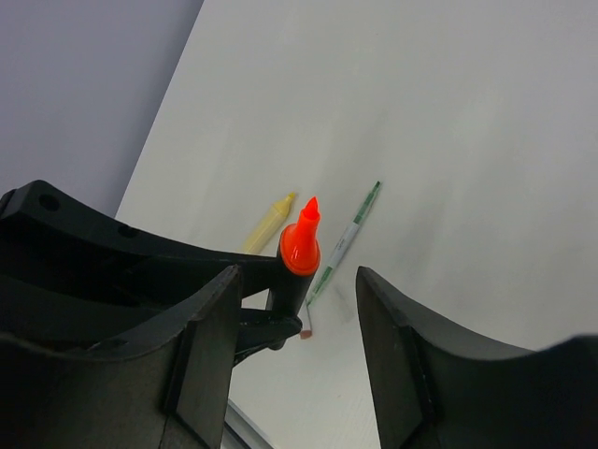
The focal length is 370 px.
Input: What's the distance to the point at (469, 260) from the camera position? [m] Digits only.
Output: 0.285
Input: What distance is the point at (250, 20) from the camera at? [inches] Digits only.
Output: 21.3
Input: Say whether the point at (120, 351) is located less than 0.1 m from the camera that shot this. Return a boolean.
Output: true
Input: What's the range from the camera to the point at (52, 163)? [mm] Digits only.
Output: 585
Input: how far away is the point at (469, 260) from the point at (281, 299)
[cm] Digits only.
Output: 18.7
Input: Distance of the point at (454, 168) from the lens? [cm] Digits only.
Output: 30.9
